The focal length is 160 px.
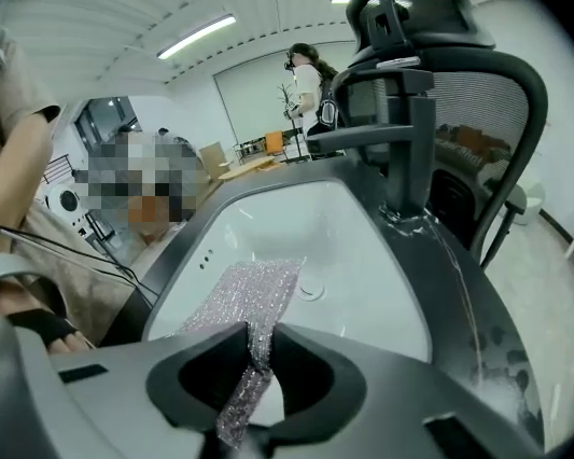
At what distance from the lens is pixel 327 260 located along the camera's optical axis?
36.6cm

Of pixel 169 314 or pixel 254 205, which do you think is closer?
pixel 169 314

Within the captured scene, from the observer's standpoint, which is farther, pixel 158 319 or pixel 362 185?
pixel 362 185

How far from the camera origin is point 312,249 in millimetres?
398

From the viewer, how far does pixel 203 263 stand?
27.4 cm

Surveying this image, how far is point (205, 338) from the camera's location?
6.4 cm

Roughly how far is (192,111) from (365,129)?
14.842 ft

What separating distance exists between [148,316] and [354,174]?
49.3 cm

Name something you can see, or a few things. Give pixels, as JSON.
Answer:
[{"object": "sparkly silver scrubbing cloth", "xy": [252, 294]}]

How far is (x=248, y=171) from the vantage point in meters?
2.316

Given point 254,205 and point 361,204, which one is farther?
point 254,205

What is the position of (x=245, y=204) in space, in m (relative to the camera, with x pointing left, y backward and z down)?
(0.111, -0.424, -0.069)

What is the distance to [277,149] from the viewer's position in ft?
11.550

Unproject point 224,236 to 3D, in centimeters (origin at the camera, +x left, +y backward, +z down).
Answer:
(14.4, -35.9, 1.5)

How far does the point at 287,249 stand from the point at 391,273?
27.2 centimetres

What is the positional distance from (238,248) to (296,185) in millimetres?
219

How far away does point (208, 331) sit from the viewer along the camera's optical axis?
7.1 cm

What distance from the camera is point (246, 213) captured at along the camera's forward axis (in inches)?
16.44
